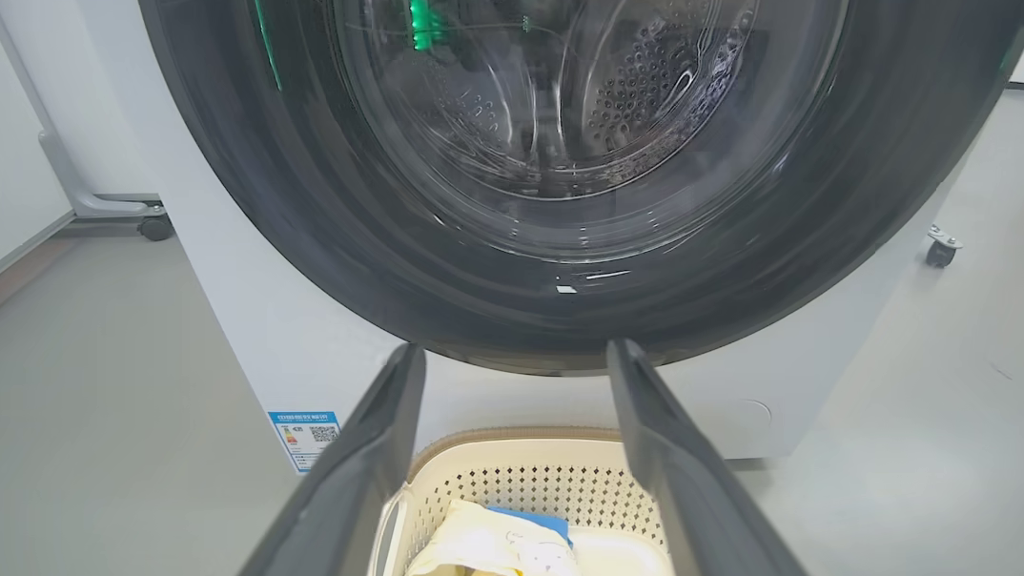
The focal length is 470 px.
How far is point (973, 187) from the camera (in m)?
1.352
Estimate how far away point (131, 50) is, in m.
0.266
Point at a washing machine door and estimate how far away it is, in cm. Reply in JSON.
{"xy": [566, 310], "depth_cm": 36.5}
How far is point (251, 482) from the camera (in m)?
0.561
